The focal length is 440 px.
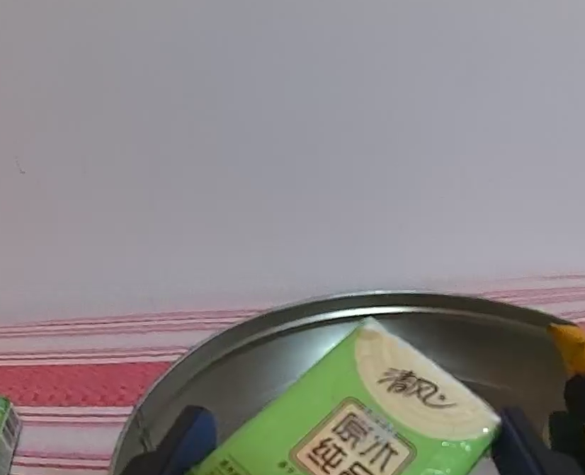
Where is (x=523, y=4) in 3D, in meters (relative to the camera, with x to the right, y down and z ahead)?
(0.214, -0.240, 0.339)

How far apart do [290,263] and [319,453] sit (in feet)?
1.024

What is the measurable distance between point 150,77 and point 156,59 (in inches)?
0.60

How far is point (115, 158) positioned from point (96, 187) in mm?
31

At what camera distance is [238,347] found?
24.6cm

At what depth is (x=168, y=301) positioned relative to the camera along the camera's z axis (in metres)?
0.394

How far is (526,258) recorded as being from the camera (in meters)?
0.439

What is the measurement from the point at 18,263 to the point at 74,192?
10.0 centimetres

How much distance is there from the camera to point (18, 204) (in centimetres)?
33.7

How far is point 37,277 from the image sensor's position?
367mm

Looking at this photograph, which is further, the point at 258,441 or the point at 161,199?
the point at 161,199

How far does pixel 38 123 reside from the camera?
0.309 metres

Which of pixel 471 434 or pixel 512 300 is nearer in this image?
pixel 471 434

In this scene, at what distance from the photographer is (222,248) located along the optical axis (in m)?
0.383

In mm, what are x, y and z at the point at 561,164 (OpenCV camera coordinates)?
(289, -89, 405)

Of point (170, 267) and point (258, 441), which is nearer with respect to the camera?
point (258, 441)

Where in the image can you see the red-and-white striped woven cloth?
(10, 375)

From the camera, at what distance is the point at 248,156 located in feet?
1.160
